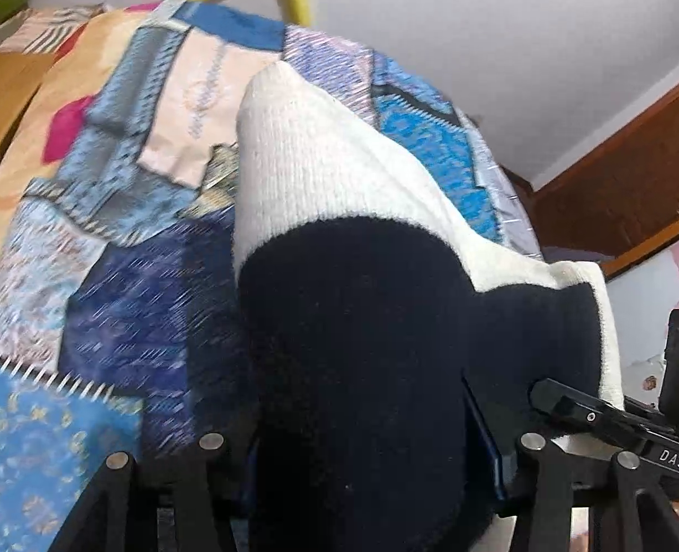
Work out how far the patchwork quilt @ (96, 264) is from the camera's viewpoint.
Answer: about 23.5 centimetres
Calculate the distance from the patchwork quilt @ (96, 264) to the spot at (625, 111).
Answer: about 265.4 centimetres
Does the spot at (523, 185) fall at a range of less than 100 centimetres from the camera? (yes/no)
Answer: no
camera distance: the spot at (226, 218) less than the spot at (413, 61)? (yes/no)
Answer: yes
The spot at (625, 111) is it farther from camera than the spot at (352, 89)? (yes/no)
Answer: yes
